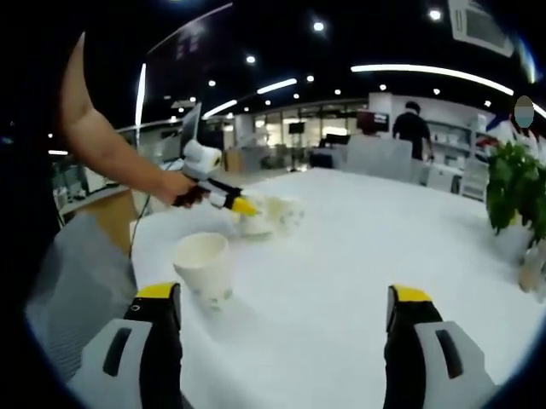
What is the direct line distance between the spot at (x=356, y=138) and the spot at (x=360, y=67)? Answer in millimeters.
Somewhere around 2816 millimeters.
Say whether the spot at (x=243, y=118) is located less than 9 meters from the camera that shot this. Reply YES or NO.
YES
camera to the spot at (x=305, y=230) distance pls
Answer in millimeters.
433 millimeters from the camera.
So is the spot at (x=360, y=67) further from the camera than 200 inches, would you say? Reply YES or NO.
NO
